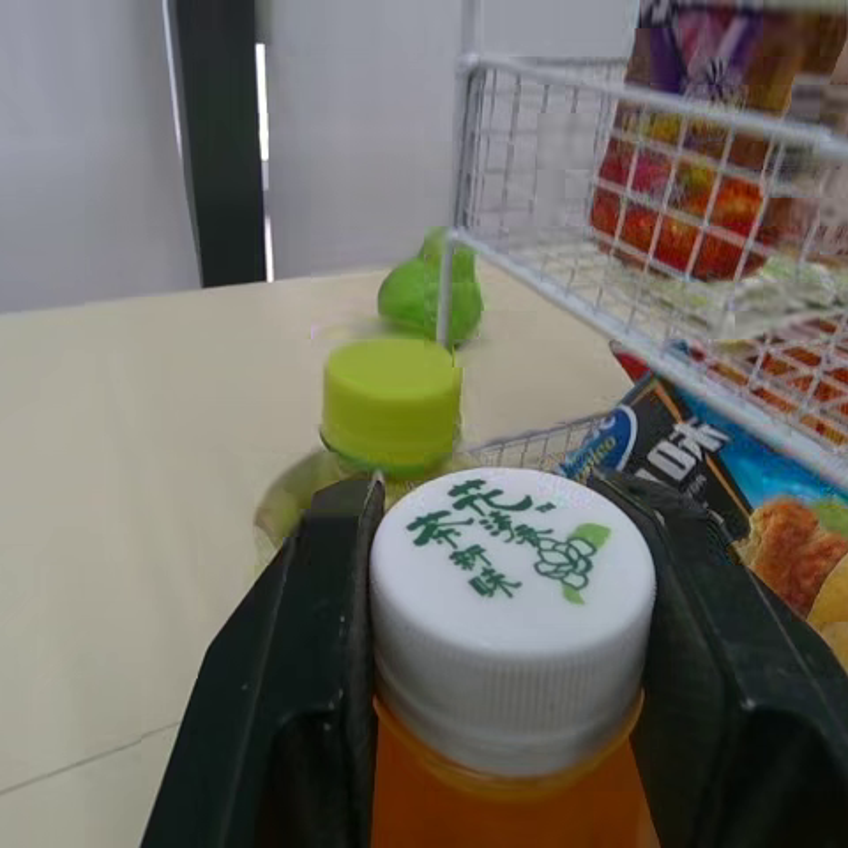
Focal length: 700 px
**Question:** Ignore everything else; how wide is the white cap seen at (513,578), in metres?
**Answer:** 0.028 m

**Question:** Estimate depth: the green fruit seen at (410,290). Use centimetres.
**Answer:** 47.4 cm

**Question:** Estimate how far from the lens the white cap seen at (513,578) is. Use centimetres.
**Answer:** 7.2 cm

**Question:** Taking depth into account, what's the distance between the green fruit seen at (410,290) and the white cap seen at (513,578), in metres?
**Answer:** 0.417 m

